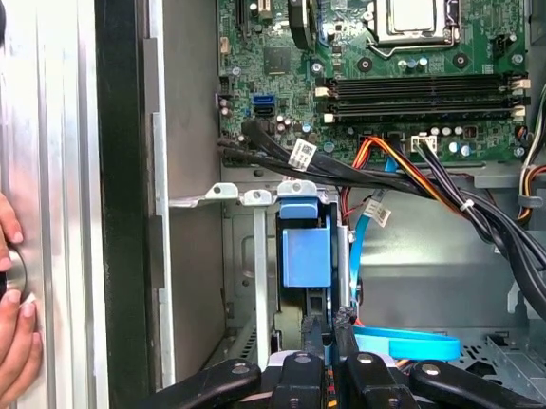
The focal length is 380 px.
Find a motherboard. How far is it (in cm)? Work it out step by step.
Pixel: (347, 47)
Edge pixels: (219, 58), (525, 58)
Apparent span = 525 − 219 = 306 px
Real span ≈ 24.3 cm
Depth = focal length × real span / apparent span = 380 × 24.3 / 306 = 30.2 cm
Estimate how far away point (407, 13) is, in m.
0.294
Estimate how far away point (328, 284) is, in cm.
16.8
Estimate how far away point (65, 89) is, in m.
0.339
